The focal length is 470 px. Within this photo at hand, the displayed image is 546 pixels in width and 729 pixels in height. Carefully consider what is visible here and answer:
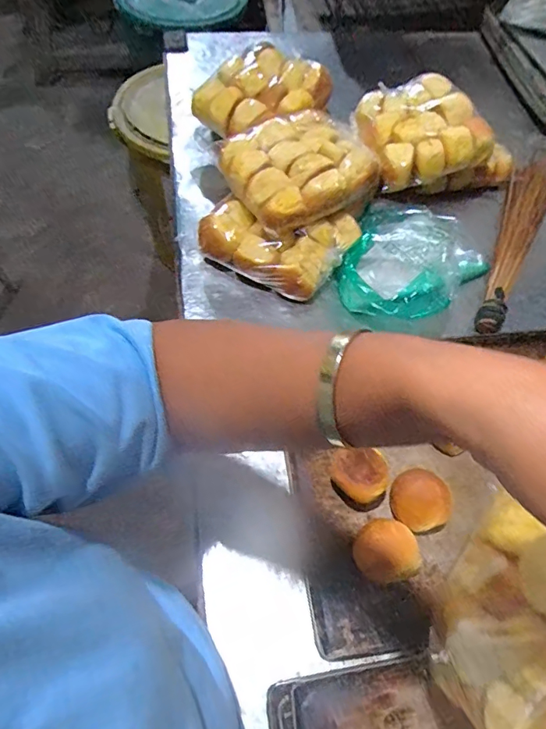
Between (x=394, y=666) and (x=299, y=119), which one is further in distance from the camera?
(x=299, y=119)

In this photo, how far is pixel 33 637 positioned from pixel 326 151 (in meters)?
0.608

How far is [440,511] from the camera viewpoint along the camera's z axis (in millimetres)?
468

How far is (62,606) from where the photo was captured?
8.63 inches

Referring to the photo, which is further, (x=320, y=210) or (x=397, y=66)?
(x=397, y=66)

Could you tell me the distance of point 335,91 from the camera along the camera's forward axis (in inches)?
36.96

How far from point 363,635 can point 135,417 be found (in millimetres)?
330

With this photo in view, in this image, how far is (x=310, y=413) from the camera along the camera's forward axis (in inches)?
8.95

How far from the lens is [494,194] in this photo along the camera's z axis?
2.513 ft

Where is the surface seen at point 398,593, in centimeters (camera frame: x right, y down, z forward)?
(12.6, 22.9, 47.0)

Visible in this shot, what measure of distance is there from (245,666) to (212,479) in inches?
7.02

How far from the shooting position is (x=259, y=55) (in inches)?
26.99

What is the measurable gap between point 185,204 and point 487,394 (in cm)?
65.3

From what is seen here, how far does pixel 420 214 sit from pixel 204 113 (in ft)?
1.211

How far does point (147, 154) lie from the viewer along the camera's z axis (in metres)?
1.368

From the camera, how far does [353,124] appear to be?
0.655 m

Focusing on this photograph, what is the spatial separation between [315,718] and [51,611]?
0.299 m

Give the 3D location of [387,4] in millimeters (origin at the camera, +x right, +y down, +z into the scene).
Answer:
(253, -797, 1038)

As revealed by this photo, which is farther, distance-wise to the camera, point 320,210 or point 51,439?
point 320,210

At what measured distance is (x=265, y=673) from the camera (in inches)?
16.91

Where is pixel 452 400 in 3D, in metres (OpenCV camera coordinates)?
(0.063, 0.013, 0.166)

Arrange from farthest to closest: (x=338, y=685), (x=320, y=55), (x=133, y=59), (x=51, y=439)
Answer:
(x=133, y=59)
(x=320, y=55)
(x=338, y=685)
(x=51, y=439)

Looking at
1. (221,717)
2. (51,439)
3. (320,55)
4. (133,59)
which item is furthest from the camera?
(133,59)
